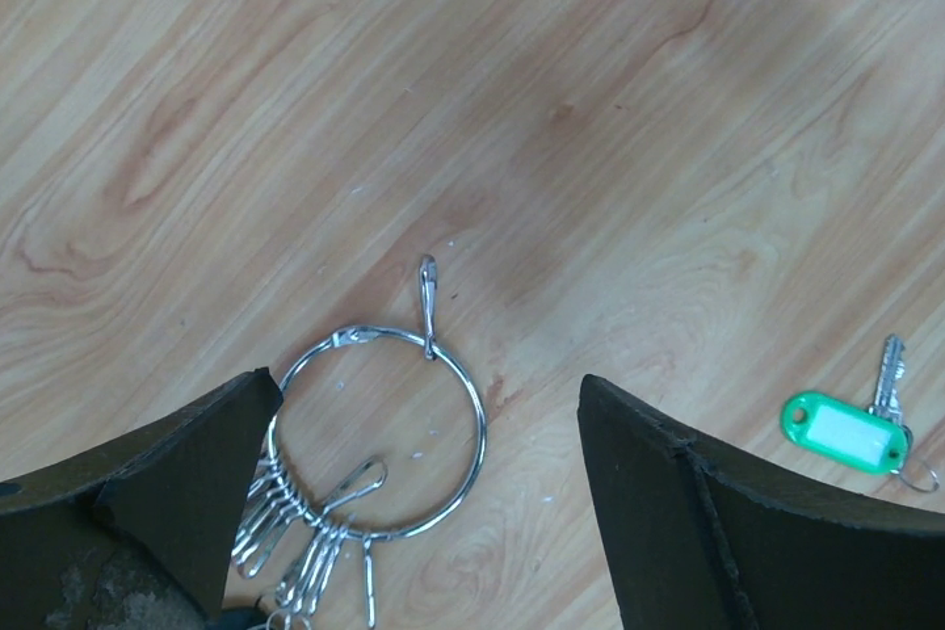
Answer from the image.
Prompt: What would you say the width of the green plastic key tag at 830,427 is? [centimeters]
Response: about 2 centimeters

